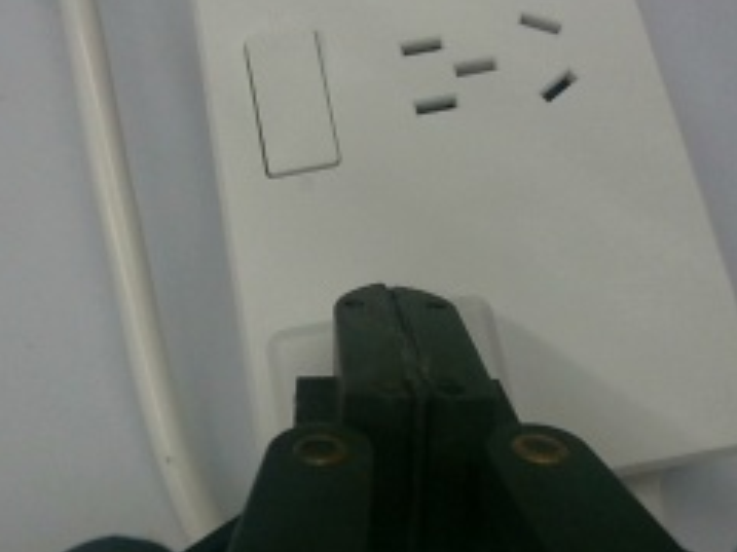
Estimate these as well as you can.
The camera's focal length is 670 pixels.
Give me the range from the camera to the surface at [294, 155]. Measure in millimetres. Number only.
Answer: 122
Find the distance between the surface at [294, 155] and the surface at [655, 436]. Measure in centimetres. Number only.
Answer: 7.7
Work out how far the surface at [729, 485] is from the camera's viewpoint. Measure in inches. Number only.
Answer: 5.2
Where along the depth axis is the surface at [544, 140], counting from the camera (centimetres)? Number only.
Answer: 12.3
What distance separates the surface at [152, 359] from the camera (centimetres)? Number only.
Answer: 11.9
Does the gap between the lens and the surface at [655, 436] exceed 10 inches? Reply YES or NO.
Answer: NO
